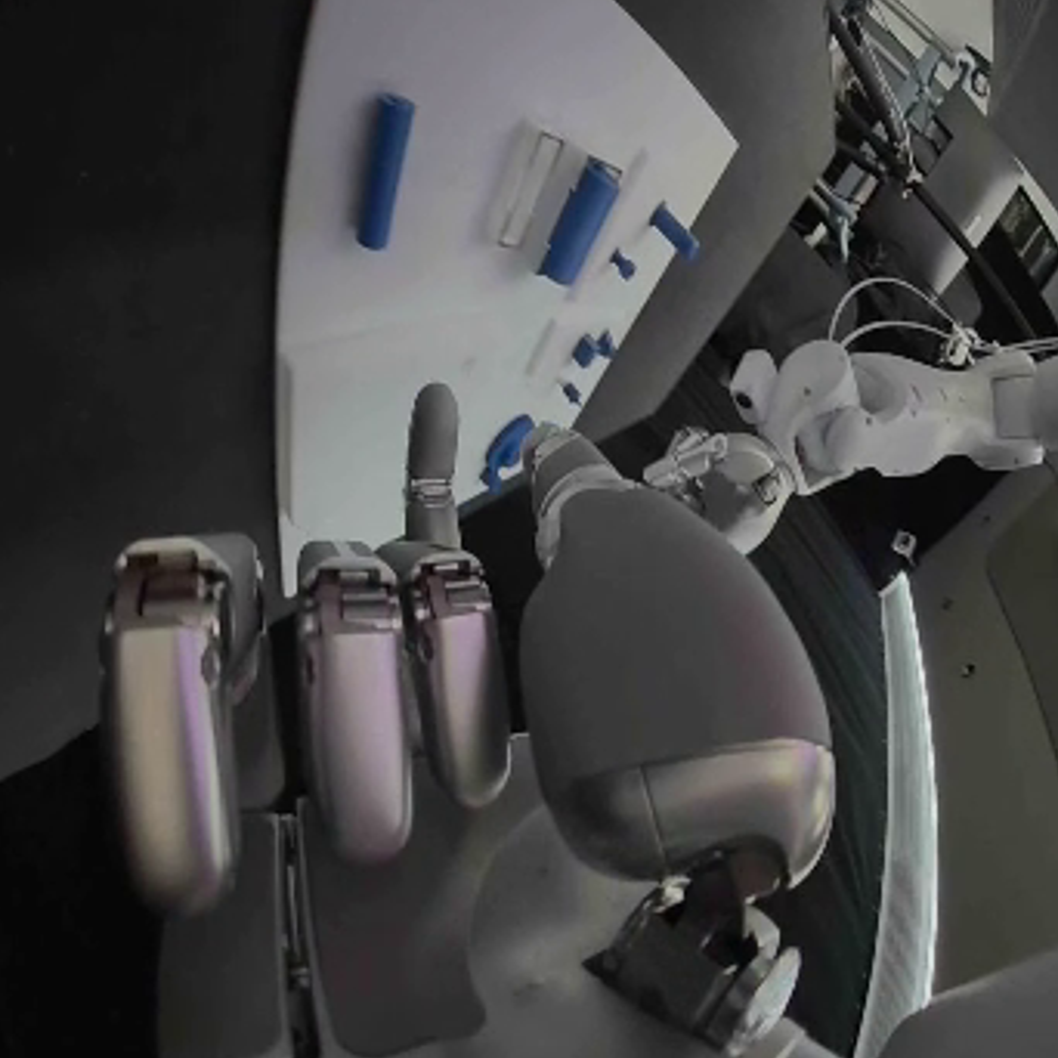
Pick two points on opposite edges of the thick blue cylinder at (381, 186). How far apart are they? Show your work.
True size ≈ 5.1 cm
Endpoints: (371, 249), (397, 96)
Size in pixels = √((397 − 371)² + (249 − 96)²) = 155 px
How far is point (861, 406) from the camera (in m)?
0.329
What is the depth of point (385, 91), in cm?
12.5
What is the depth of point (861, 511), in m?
2.310
